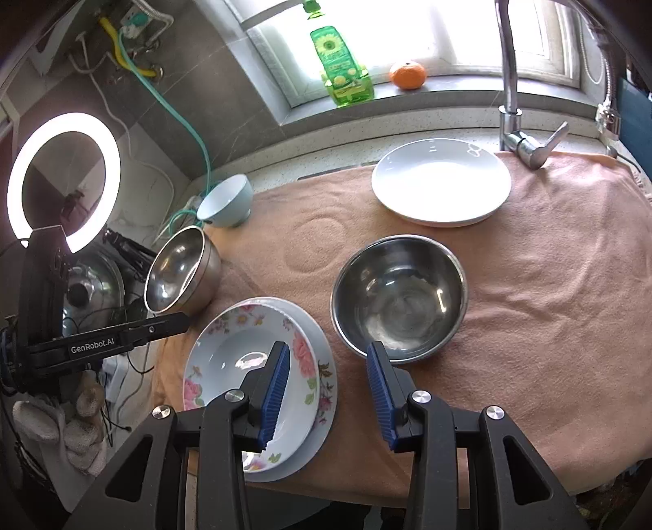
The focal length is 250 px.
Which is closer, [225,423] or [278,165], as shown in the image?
[225,423]

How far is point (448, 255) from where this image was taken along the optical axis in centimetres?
18.4

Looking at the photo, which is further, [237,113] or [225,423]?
[237,113]

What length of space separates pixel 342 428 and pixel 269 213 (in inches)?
13.24

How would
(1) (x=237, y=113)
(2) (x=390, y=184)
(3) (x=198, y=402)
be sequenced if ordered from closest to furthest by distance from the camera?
(3) (x=198, y=402) → (2) (x=390, y=184) → (1) (x=237, y=113)

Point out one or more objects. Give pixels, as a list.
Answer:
- pink towel [550,293]

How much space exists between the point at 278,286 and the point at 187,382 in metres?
0.166

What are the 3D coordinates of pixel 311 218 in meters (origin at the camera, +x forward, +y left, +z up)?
(0.350, 0.023, 0.093)

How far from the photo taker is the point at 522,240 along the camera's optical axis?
0.214 metres

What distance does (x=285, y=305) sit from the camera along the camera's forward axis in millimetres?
261

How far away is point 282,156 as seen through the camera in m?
0.541

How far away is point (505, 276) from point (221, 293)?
0.365 meters

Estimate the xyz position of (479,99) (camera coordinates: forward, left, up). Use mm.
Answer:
(325, -296, 360)

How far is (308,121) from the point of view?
461 millimetres

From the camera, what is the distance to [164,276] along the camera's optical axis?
0.352 metres

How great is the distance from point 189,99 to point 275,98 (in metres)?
0.207

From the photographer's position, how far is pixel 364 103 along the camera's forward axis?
407 mm

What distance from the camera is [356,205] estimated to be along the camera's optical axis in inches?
12.88
